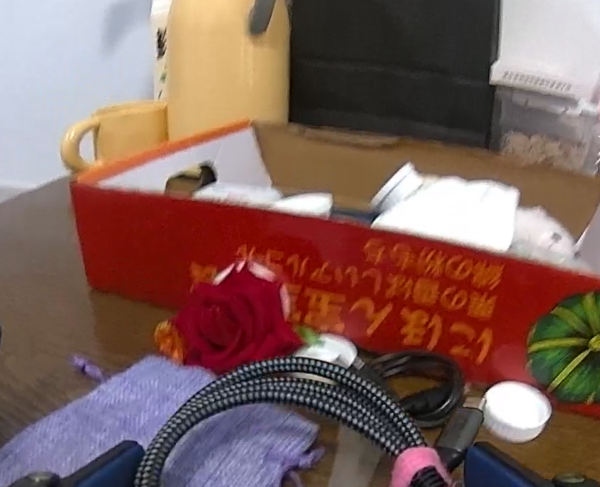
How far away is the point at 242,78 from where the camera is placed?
516 mm

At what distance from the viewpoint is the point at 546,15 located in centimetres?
56.4

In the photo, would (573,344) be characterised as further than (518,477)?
Yes

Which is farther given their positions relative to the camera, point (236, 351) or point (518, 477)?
point (236, 351)

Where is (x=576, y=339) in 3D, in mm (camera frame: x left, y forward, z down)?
(-119, 191, 37)

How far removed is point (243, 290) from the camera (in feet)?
0.732

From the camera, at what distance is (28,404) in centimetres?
20.2

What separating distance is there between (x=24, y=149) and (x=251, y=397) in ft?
3.882

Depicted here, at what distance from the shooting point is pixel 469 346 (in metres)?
0.214

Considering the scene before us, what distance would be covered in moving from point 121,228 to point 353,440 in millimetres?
174

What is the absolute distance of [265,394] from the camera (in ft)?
0.470

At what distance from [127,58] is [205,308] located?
32.08 inches

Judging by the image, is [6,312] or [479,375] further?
[6,312]

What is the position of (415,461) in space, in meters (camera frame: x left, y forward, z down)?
(-0.030, 0.119, 0.056)

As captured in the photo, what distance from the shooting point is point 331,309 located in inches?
9.31

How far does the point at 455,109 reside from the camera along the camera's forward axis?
0.555m

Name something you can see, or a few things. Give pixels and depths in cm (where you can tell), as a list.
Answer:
- purple pouch (230,467): 16.4 cm
- braided cable coil (280,436)
- pink tie (415,466)
- red box (374,273): 22.0 cm

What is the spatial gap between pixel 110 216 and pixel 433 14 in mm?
447
